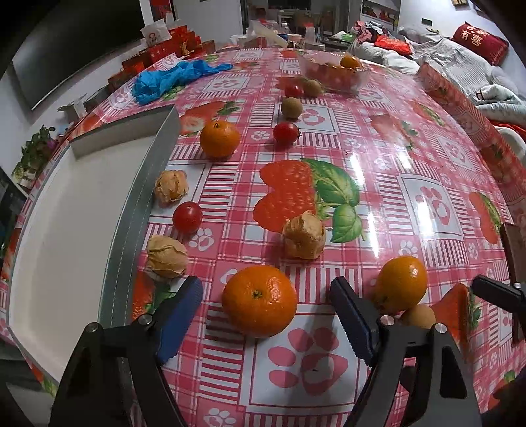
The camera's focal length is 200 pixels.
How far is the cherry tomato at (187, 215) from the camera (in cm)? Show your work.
Physical size: about 2.2 cm
Edges: (186, 233), (188, 201)
Apparent size = sqrt((188 - 186)^2 + (233 - 201)^2) = 32 px
Distance = focal length * physical size / apparent size = 200 * 2.2 / 32 = 13.8 cm
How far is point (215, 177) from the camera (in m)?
0.17
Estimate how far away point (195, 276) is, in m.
0.11
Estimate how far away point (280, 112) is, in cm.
22.3
